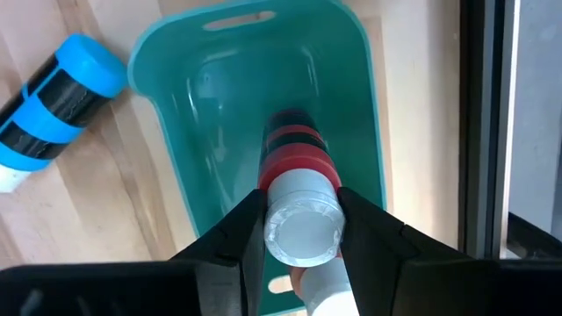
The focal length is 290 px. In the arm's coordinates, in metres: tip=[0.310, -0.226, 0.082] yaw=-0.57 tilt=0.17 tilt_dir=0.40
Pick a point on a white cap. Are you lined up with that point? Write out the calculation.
White cap: at (305, 219)
Spot straight below the gripper: (307, 204)
Gap right in the picture ≈ -0.004 m
Gap up in the picture ≈ 0.003 m
Picture right, in the arm's axes = (cos(yaw), sin(yaw)) = (cos(-0.57), sin(-0.57)) = (0.842, -0.540)
Picture up, in the arm's axes = (-sin(yaw), cos(yaw)) = (0.540, 0.842)
Move = gap right × picture right + gap up × picture up = -0.004 × (0.842, -0.540) + 0.003 × (0.540, 0.842) = (-0.002, 0.005) m
Target = tip + move = (0.310, -0.226) + (-0.002, 0.005) = (0.308, -0.221) m
Distance to move = √((-0.002)² + 0.005²) = 0.005 m
Lined up (within 0.02 m)? 0.005 < 0.02, so yes
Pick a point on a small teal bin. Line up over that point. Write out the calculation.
Small teal bin: at (221, 73)
Spot straight below the gripper: (307, 204)
Gap right in the picture ≈ -0.038 m
Gap up in the picture ≈ 0.053 m
Picture right, in the arm's axes = (cos(yaw), sin(yaw)) = (cos(-0.57), sin(-0.57)) = (0.842, -0.540)
Picture up, in the arm's axes = (-sin(yaw), cos(yaw)) = (0.540, 0.842)
Move = gap right × picture right + gap up × picture up = -0.038 × (0.842, -0.540) + 0.053 × (0.540, 0.842) = (-0.003, 0.065) m
Target = tip + move = (0.310, -0.226) + (-0.003, 0.065) = (0.307, -0.161) m
Distance to move = √((-0.003)² + 0.065²) = 0.065 m
Already lined up (within 0.02 m)? 0.065 ≥ 0.02, so no
